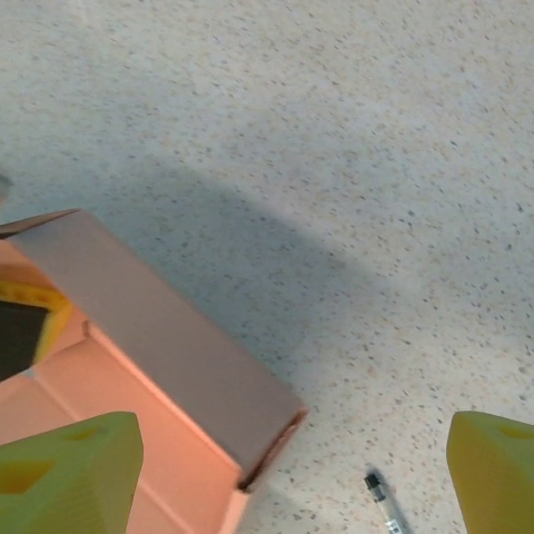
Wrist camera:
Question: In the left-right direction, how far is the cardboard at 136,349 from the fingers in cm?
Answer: 6.3 centimeters left

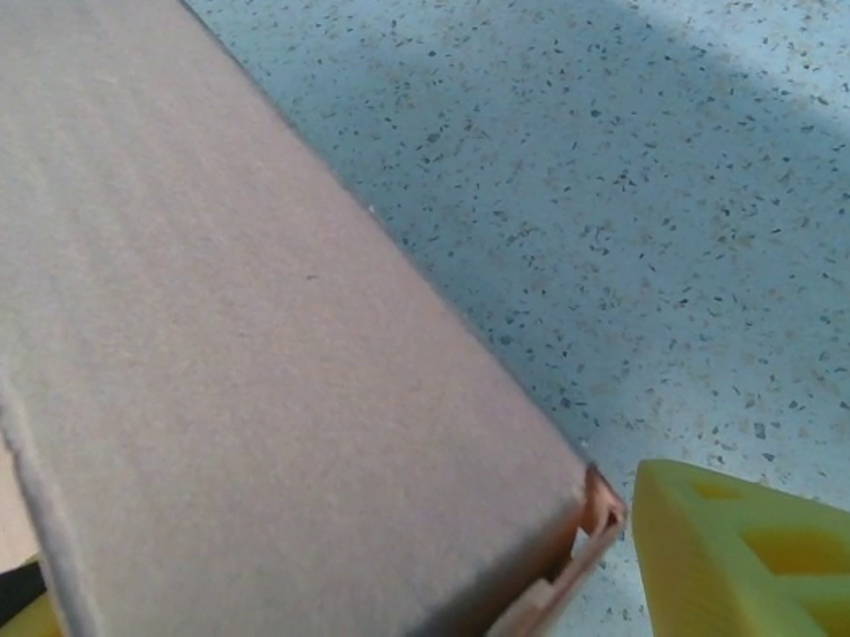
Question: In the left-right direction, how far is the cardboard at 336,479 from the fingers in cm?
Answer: 1.7 centimeters left

